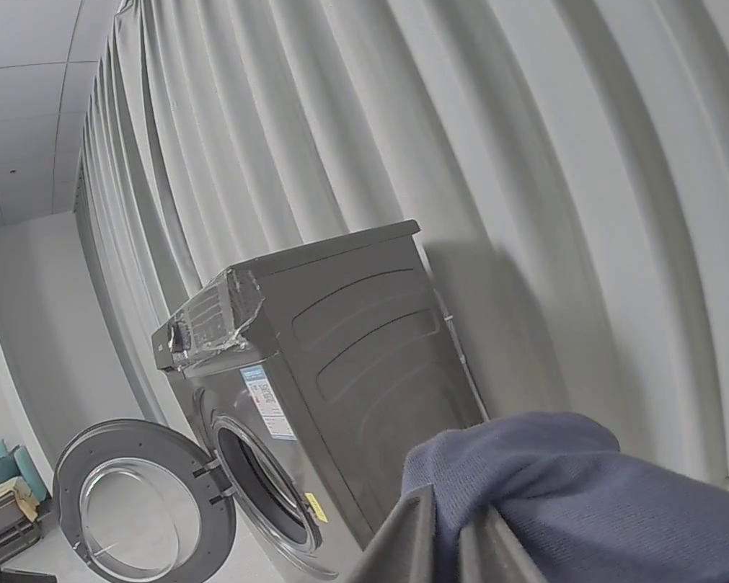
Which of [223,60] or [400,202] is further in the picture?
[223,60]

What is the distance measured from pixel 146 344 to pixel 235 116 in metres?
1.63

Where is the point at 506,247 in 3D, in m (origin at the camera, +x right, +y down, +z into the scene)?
(0.299, -0.095, 0.754)

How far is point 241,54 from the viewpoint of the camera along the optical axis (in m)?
1.14

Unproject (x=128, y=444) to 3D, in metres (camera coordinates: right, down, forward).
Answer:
(-0.551, 0.341, 0.773)

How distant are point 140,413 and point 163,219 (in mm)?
3144

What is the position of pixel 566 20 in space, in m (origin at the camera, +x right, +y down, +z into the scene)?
(0.332, -0.485, 0.505)

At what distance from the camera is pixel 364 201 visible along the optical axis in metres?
0.97

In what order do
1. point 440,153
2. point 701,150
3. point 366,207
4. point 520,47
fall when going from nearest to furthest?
point 701,150 < point 520,47 < point 440,153 < point 366,207

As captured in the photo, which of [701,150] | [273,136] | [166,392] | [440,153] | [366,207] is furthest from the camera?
[166,392]

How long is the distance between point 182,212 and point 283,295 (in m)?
1.42

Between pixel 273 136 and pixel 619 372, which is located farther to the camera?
pixel 273 136

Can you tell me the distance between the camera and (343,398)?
53.1 cm

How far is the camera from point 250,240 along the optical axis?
1391 millimetres

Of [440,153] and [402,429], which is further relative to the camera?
[440,153]

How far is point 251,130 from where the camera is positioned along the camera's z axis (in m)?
1.25

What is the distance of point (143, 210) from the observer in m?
1.75

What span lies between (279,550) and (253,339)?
2.027ft

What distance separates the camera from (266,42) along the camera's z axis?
1.11 meters

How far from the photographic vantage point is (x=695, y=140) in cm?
44.7

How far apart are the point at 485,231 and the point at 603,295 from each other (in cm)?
30.3

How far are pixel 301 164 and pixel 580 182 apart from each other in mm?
795

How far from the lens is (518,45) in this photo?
2.110 ft
